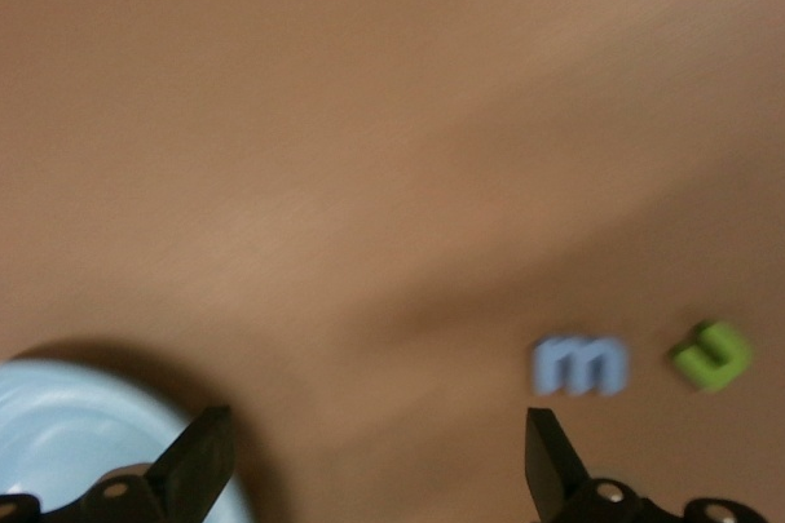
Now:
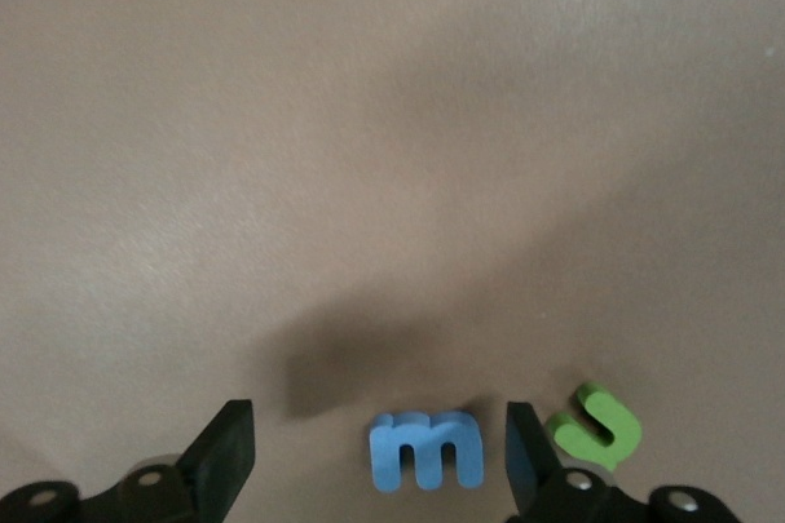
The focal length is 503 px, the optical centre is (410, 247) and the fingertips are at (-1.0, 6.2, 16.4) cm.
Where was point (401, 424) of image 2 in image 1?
[559, 343]
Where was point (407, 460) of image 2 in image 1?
[562, 371]
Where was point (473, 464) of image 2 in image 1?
[617, 375]
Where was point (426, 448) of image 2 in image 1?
[577, 363]
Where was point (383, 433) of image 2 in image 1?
[544, 350]
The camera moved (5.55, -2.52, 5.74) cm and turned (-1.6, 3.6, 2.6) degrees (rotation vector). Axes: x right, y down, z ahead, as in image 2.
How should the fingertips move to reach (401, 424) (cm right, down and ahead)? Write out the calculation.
Same point in image 1: (559, 343)
Lens distortion: small
With the camera's turn undone = (559, 343) rotated by (1.6, -3.6, -2.6) degrees = (528, 321)
Parallax in x = 528 - 401 = 127 px
Pixels from centre = 528 - 410 = 118 px
Depth = (focal length × move right - pixels from centre × move ahead) / parallax = (503 × 5.55 - 118 × 5.74) / 127 = (2791.65 - 677.32) / 127 = 2114.33 / 127 = 16.6 cm
Right of the camera = (x - centre x) × depth / focal length = (401 - 410) × 16.6 / 503 = -0.3 cm
Down from the camera = (y - centre y) × depth / focal length = (424 - 247) × 16.6 / 503 = 5.8 cm
From the fingertips = (right, down, depth) - fingertips = (-0.3, 5.8, 16.6) - (-1.0, 6.2, 16.4) = (0.7, -0.4, 0.2) cm
Between the fingers? yes
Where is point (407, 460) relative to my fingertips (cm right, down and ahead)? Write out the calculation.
Same point in image 1: (562, 371)
Lens distortion: small
With the camera's turn undone = (562, 371) rotated by (1.6, -3.6, -2.6) degrees = (532, 348)
Parallax in x = 532 - 407 = 125 px
Pixels from centre = 532 - 410 = 122 px
Depth = (focal length × move right - pixels from centre × move ahead) / parallax = (503 × 5.55 - 122 × 5.74) / 125 = (2791.65 - 700.28) / 125 = 2091.37 / 125 = 16.7 cm
Right of the camera = (x - centre x) × depth / focal length = (407 - 410) × 16.7 / 503 = -0.1 cm
Down from the camera = (y - centre y) × depth / focal length = (460 - 247) × 16.7 / 503 = 7.1 cm
From the fingertips = (right, down, depth) - fingertips = (-0.1, 7.1, 16.7) - (-1.0, 6.2, 16.4) = (0.9, 0.9, 0.3) cm
Between the fingers? yes
